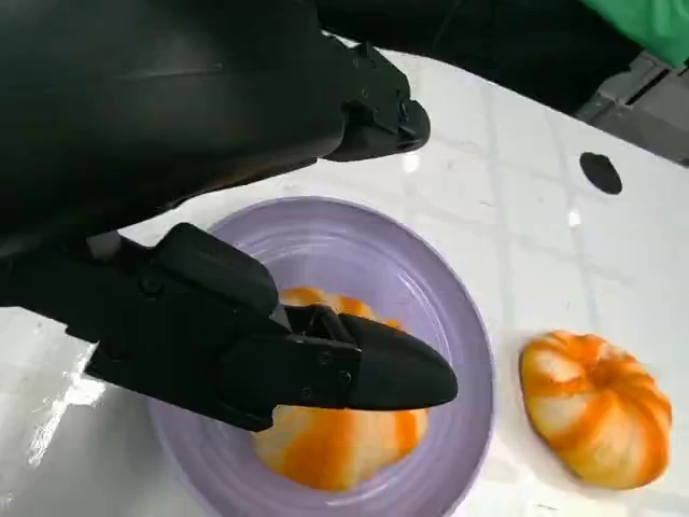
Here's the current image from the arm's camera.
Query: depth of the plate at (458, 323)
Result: 28.1 cm
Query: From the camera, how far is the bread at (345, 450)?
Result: 19.1 cm
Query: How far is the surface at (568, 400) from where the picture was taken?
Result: 26.2 cm
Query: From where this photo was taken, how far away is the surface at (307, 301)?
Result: 23.0 cm
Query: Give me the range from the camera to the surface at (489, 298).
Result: 32.3 cm
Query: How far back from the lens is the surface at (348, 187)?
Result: 32.4 cm
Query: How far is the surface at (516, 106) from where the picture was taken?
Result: 47.0 cm
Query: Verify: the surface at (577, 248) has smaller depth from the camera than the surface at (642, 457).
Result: nope
